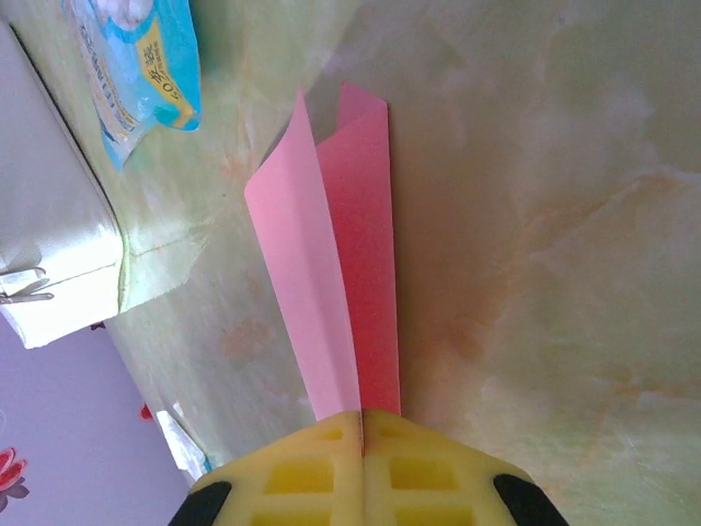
Prompt: Say which is nearer to the lens: point (410, 254) or point (655, 434).
Response: Pretty sure it's point (655, 434).

Prompt: How far are point (148, 307) and point (655, 434) from each other?
Response: It comes to 365 mm.

Prompt: What distance separates point (625, 99) from point (379, 340)?
Response: Looks like 84 mm.

Prompt: Guess how far point (625, 99) is from the lens.
Response: The depth is 63 mm.

Prompt: Estimate the distance that separates point (543, 66) and point (262, 179).
Response: Around 97 mm, point to point.

Prompt: What's the camera's distance to point (543, 66)?
Response: It's roughly 70 mm from the lens.

